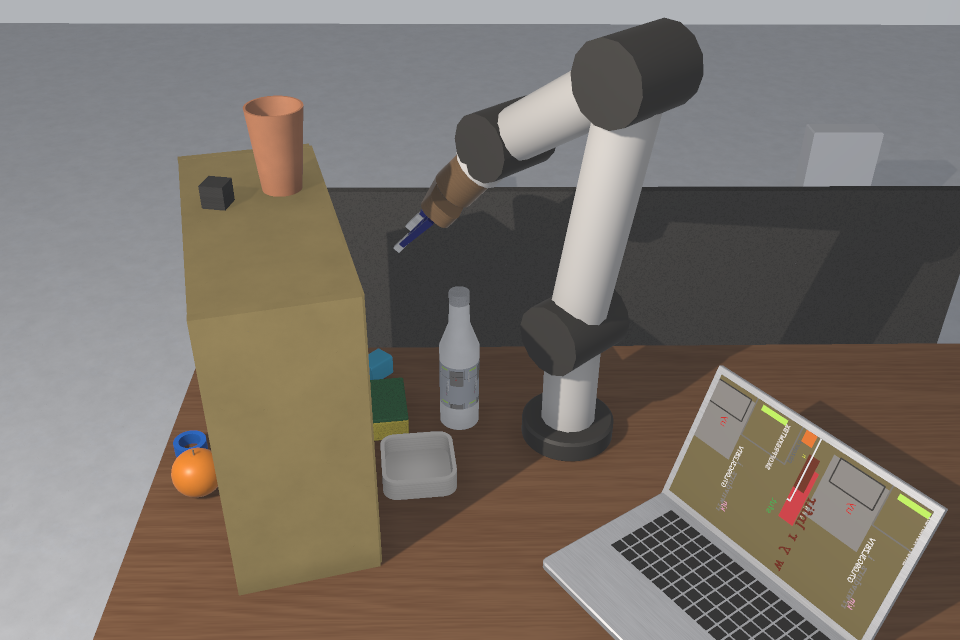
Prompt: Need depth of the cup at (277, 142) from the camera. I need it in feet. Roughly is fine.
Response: 4

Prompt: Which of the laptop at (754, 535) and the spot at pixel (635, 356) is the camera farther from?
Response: spot at pixel (635, 356)

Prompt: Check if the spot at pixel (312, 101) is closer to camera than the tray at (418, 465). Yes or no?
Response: No

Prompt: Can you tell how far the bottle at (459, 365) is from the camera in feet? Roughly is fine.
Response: 5

